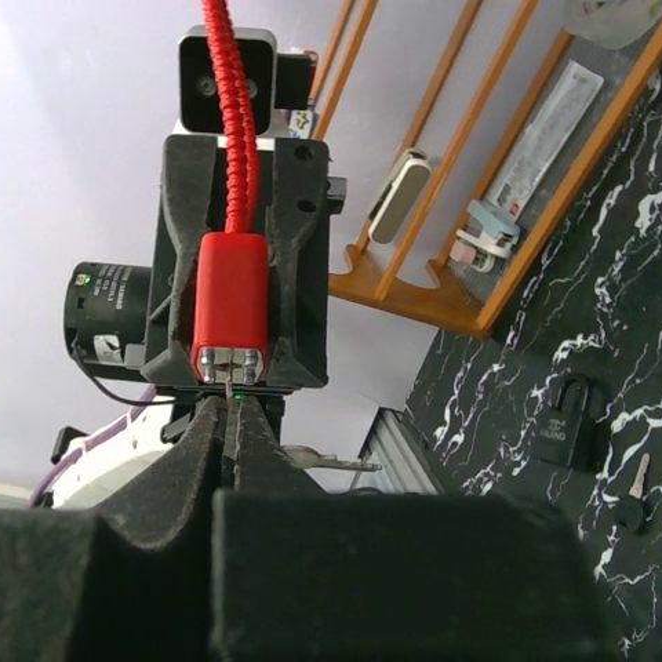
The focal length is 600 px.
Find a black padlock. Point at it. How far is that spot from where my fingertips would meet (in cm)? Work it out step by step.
Where the fingertips would meet: at (230, 408), depth: about 14.9 cm
Black padlock: at (563, 444), depth: about 52.7 cm
Forward = object depth - fingertip depth = 52.7 - 14.9 = 37.8 cm
Right of the fingertips: about 27.5 cm
Down from the fingertips: about 7.8 cm
Straight-line distance = sqrt(forward^2 + right^2 + down^2) = sqrt(37.8^2 + 27.5^2 + 7.8^2) = 47.4 cm
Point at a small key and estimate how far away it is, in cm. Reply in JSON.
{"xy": [632, 506], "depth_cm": 46.5}
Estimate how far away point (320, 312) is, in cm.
21.2
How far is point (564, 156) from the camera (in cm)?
63.6
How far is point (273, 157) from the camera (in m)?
0.237
